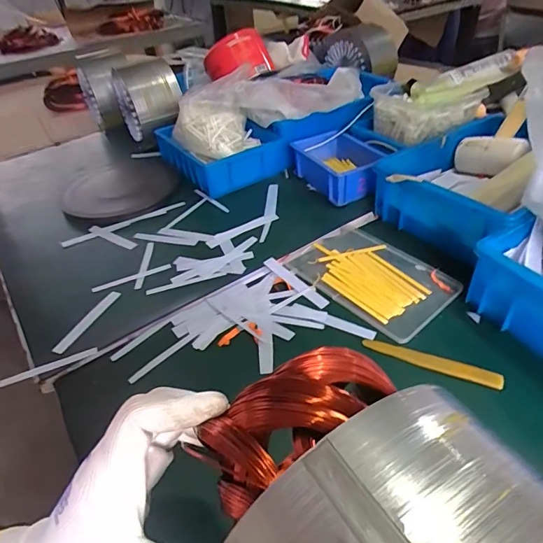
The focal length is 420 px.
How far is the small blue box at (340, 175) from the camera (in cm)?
65.9
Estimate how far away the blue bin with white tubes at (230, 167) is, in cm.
72.0
